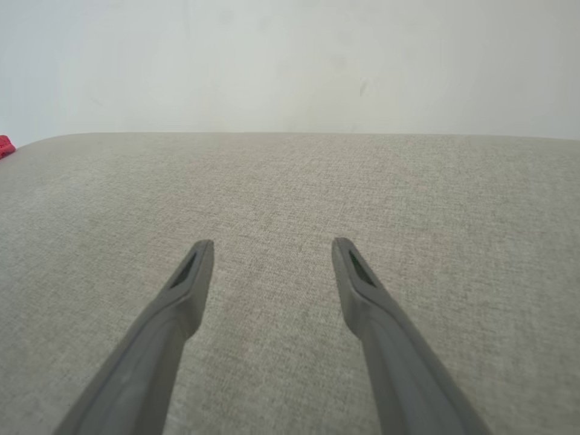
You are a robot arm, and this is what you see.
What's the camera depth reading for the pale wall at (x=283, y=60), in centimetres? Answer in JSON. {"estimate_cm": 44}
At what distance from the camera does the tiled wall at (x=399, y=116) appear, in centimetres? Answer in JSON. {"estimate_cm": null}
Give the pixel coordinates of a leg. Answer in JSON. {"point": null}
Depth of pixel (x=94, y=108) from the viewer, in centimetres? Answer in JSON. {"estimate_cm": 66}
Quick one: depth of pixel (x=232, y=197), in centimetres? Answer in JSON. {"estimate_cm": 19}
